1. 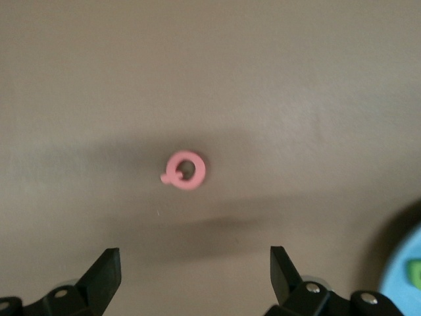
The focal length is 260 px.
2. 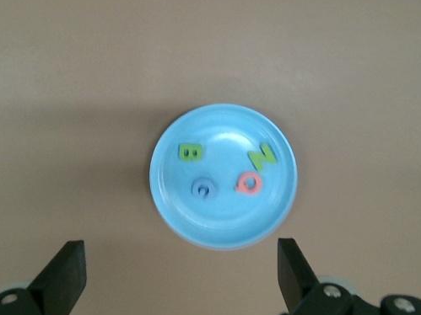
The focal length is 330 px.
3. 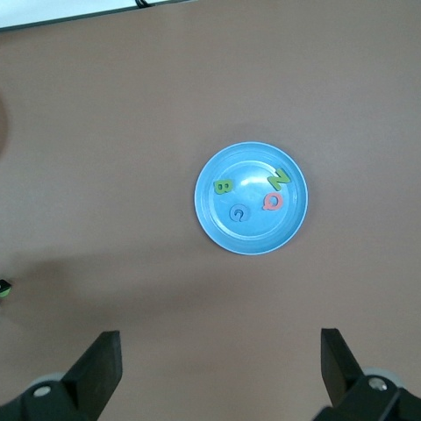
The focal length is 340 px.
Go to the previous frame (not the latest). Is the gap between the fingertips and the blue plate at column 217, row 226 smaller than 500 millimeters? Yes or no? Yes.
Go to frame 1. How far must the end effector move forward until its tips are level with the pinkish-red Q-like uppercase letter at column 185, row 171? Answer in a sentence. The along-axis distance from the fingertips to the pinkish-red Q-like uppercase letter at column 185, row 171 works out to 66 millimeters.
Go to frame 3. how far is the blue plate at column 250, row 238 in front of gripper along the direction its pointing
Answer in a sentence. Depth-wise, along the approach, the blue plate at column 250, row 238 lies in front of the fingers by 447 millimeters.
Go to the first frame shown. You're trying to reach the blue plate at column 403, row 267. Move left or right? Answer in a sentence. For alignment with the blue plate at column 403, row 267, the direction of travel is right.
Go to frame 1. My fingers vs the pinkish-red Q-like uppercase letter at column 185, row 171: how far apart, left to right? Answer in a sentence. The lateral move that lines the hand up with the pinkish-red Q-like uppercase letter at column 185, row 171 is 12 millimeters left.
